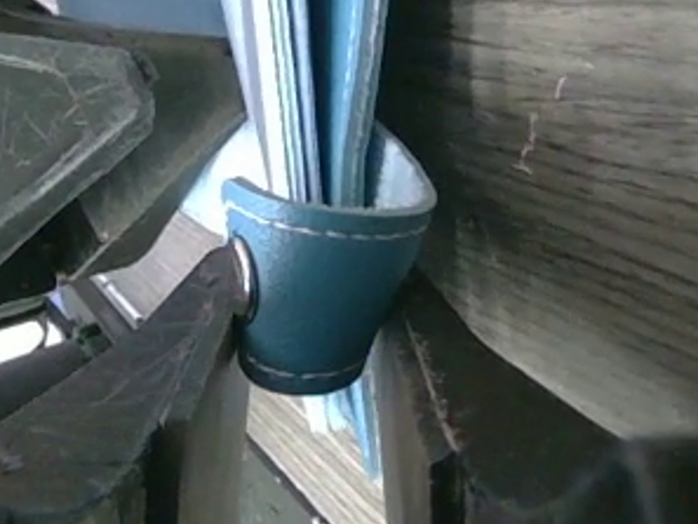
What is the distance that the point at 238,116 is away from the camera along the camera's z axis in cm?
20.0

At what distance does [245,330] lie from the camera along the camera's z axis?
136mm

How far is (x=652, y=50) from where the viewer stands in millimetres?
106

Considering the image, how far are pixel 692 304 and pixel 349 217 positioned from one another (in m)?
0.041

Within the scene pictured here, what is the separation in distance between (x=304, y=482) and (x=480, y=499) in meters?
0.205

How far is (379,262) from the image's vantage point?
129mm

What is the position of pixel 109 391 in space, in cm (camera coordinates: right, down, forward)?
(-2.2, 1.2, 9.5)

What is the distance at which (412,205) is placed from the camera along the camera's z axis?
131 mm

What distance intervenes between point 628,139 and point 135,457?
66 millimetres

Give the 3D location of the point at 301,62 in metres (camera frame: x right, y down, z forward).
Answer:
(-0.006, -0.026, 0.129)

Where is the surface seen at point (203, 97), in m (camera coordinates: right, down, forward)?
(-0.029, -0.033, 0.201)

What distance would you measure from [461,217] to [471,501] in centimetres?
8.6

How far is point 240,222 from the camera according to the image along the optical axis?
0.131 m

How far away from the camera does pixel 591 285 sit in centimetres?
12.9

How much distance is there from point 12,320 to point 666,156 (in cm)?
17.8

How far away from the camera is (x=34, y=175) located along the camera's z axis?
0.591 ft

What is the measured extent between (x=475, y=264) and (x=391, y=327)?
2.5 centimetres

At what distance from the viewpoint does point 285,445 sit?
27.1 cm
